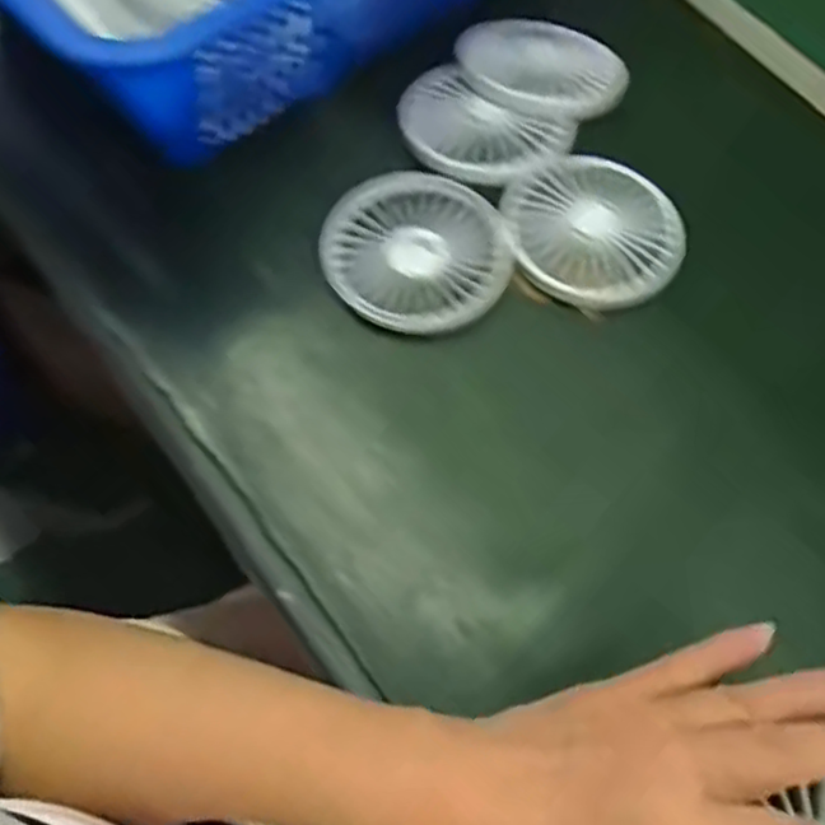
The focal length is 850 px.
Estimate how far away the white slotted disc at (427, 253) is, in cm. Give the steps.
Edges: (318, 255), (514, 256)
Physical size ≈ 9.9 cm
Apparent size = √((514 - 318)² + (256 - 255)²) = 196 px
Distance = focal length · physical size / apparent size = 850 · 9.9 / 196 = 42.9 cm
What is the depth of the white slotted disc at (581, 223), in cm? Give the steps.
Edges: (510, 232), (686, 232)
Physical size ≈ 9.0 cm
Apparent size = 686 - 510 = 176 px
Distance = focal length · physical size / apparent size = 850 · 9.0 / 176 = 43.5 cm
